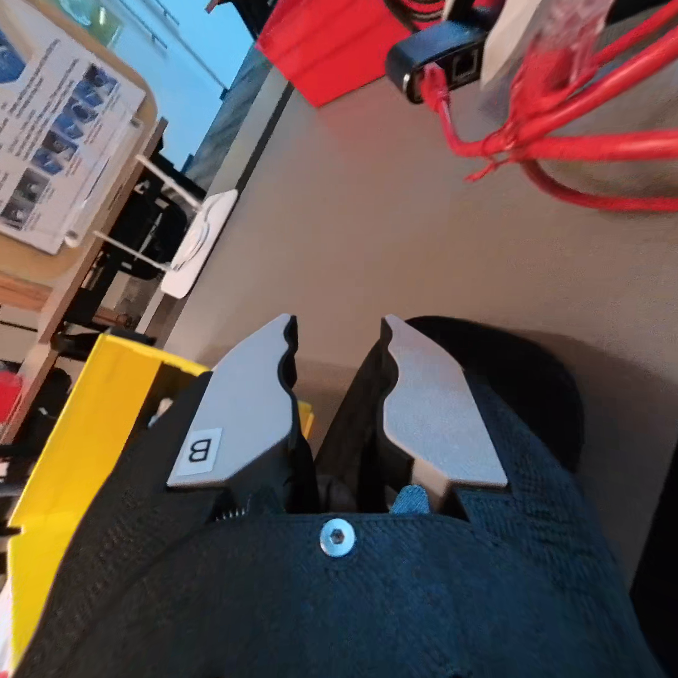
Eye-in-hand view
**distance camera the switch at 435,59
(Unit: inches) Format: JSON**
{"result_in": 7.1}

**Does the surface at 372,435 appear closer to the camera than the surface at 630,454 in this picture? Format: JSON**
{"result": false}

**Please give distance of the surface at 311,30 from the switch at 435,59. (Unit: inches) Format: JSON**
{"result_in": 10.0}

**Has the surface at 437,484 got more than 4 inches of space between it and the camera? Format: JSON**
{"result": false}

